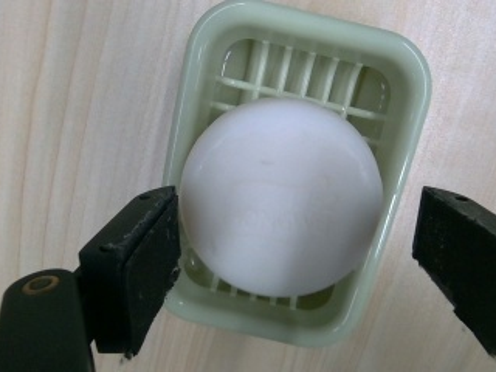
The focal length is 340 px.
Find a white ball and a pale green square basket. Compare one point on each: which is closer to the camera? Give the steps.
White ball: pixel (281, 191), depth: about 10.2 cm
Pale green square basket: pixel (272, 50), depth: about 12.8 cm
Compare the depths: 10.2 < 12.8
Closer to the camera: white ball
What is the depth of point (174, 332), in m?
0.172
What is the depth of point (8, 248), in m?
0.165
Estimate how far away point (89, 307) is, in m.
0.067
